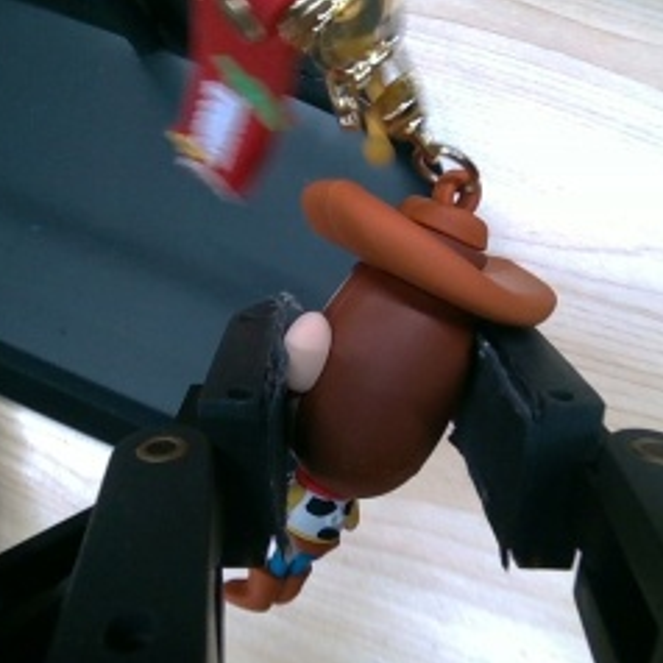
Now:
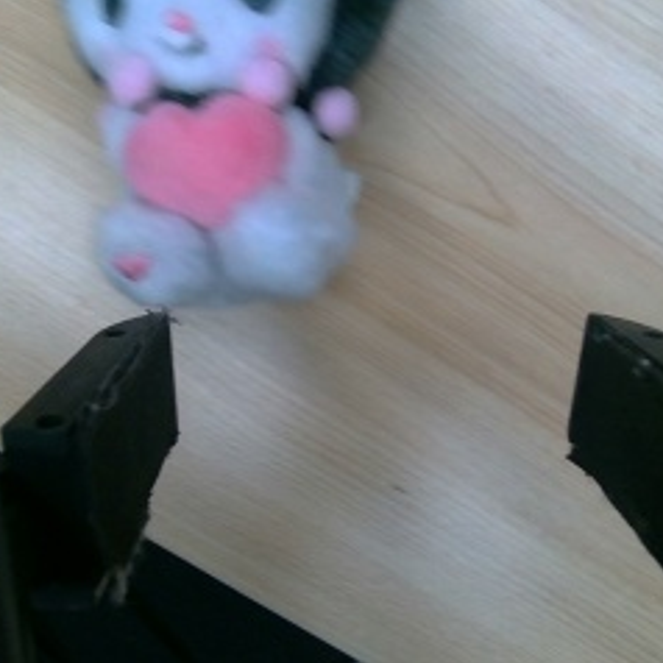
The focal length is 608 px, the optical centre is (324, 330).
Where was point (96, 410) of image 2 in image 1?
on the gripper
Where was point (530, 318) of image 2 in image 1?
out of view
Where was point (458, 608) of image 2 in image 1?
out of view
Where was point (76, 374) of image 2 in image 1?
on the gripper
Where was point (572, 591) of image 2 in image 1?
out of view
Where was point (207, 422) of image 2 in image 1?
out of view
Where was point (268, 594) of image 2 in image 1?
out of view
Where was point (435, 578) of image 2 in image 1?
out of view
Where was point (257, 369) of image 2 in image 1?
out of view
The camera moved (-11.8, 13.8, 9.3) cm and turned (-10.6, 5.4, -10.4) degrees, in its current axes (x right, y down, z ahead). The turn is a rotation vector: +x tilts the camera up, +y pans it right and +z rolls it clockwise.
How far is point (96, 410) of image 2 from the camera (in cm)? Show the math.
Match in image 1: it moves with the camera, so can't triangulate
Depth by eye ≈ 7.2 cm
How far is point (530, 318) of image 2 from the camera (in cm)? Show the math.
Match in image 1: out of view, so can't triangulate
Depth by eye ≈ 16.6 cm
